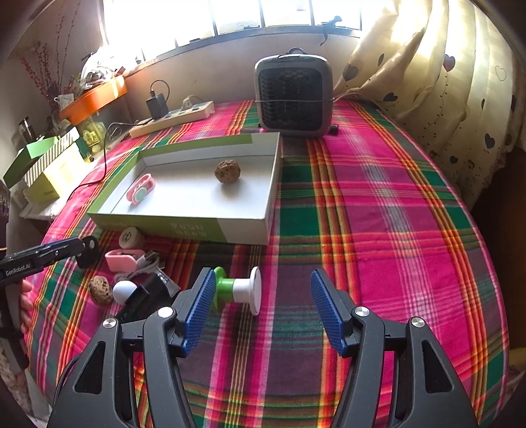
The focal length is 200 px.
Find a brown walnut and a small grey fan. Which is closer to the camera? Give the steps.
Brown walnut: pixel (227, 172), depth ≈ 22.3 cm
Small grey fan: pixel (293, 99), depth ≈ 24.8 cm
Compare the depths: 22.3 < 24.8
Answer: brown walnut
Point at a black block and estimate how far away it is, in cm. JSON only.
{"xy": [148, 296], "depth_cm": 13.1}
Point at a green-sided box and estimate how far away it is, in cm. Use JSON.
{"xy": [184, 227], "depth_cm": 17.4}
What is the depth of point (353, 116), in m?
0.36
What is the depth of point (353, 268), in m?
0.15
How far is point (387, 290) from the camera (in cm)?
13.2
